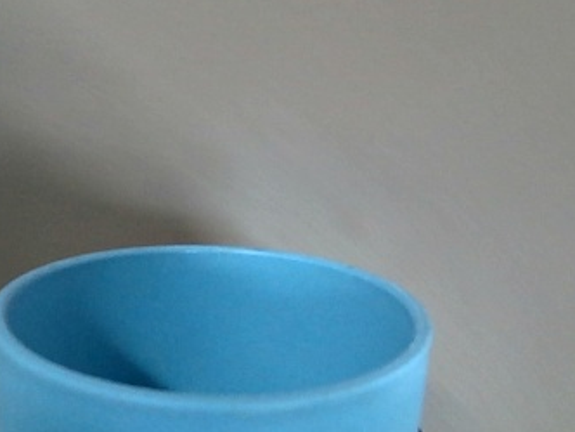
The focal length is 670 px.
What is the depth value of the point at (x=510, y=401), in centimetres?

Looks like 24.5 centimetres.

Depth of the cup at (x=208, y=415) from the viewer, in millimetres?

It's 90 millimetres away.

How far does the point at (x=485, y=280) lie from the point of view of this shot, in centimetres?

About 24.3 centimetres.

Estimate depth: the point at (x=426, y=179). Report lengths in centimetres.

About 23.8 centimetres from the camera.

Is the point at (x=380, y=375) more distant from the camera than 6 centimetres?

Yes

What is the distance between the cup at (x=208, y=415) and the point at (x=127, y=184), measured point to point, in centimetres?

That's roughly 13.9 centimetres.

